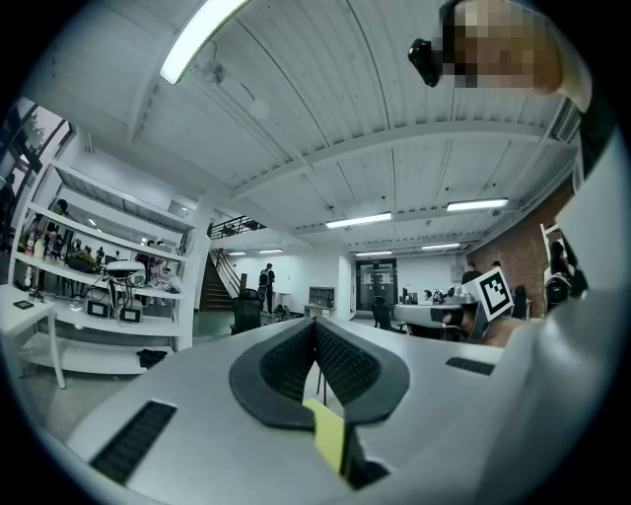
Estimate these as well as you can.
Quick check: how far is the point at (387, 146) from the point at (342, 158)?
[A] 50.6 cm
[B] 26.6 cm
[A]
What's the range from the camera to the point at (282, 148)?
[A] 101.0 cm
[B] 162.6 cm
[B]
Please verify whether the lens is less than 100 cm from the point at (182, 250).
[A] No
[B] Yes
[A]
